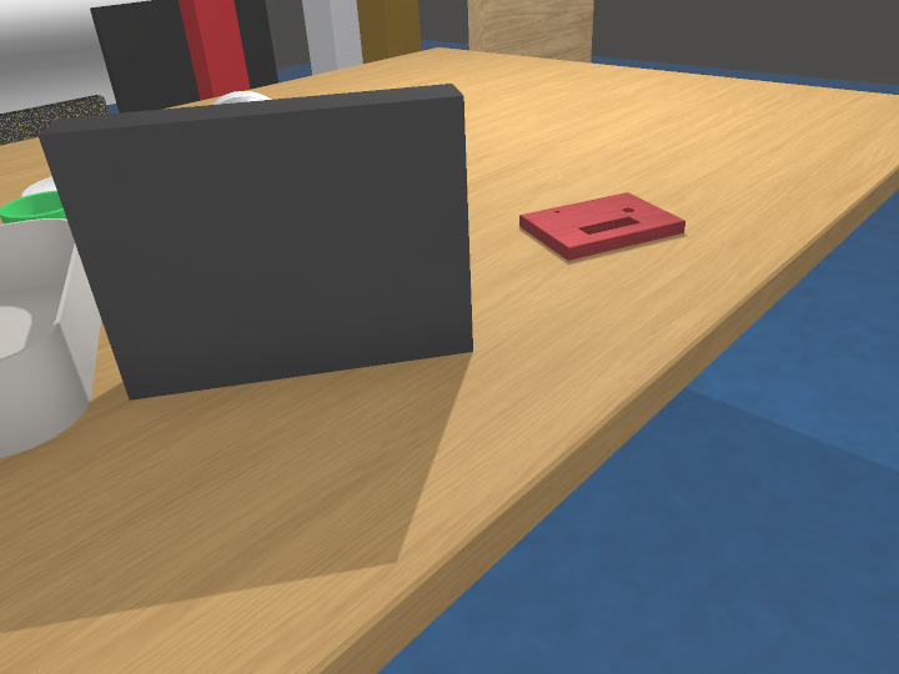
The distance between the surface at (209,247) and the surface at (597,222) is 30.2 centimeters.
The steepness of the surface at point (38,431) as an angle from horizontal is 90 degrees.
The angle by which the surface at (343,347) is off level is 90 degrees.
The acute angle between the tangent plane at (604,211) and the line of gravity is 90 degrees.
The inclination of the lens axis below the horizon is 31 degrees.
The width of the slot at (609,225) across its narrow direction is 1.5 centimeters.
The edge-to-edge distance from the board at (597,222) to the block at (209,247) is 11.7 centimeters.
